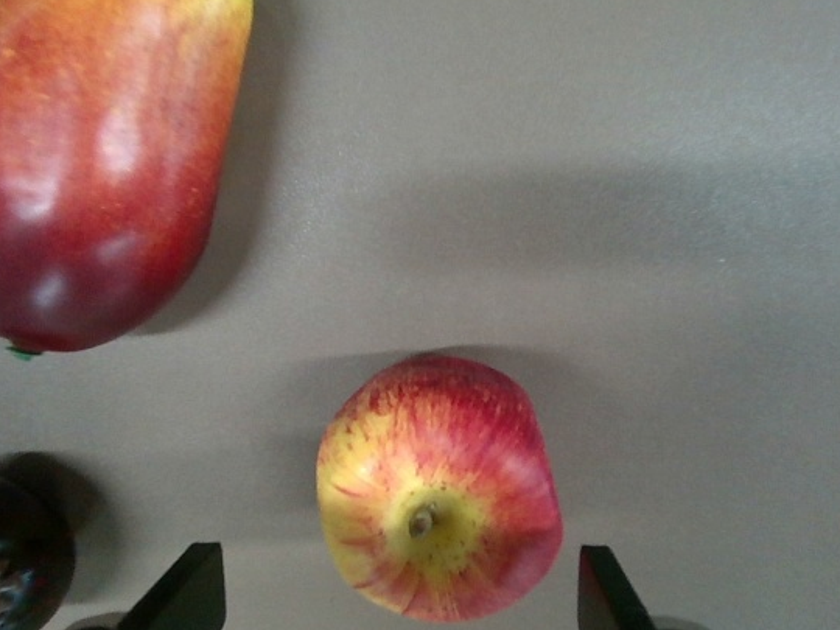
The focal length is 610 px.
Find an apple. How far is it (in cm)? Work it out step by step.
Pixel: (437, 489)
Edges: (404, 362), (465, 619)
Apparent size = sqrt((465 - 404)**2 + (619 - 362)**2) = 264 px
Actual size ~ 7.1 cm
Distance = focal length * actual size / apparent size = 610 * 7.1 / 264 = 16.4 cm
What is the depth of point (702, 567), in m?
0.227
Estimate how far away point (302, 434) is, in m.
0.213
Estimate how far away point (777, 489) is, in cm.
22.1
